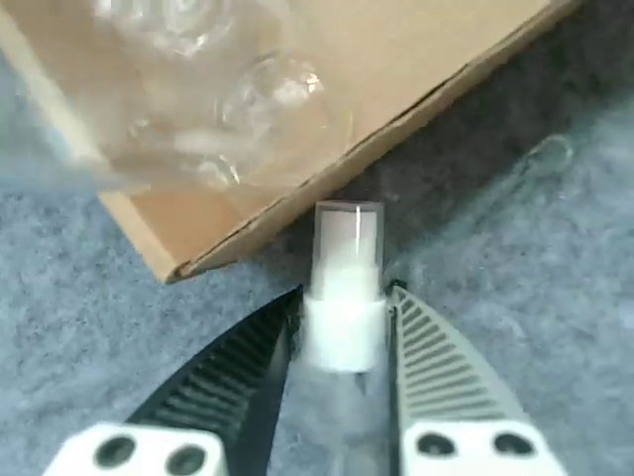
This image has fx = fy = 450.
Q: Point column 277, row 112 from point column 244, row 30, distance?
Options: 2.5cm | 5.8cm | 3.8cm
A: 2.5cm
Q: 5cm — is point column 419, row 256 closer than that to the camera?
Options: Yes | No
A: No
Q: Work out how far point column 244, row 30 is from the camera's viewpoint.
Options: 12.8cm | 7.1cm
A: 12.8cm
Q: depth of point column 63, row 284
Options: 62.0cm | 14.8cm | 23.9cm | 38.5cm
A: 14.8cm
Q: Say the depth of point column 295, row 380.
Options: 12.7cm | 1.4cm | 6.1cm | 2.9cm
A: 12.7cm
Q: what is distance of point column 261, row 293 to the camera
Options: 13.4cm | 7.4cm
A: 13.4cm
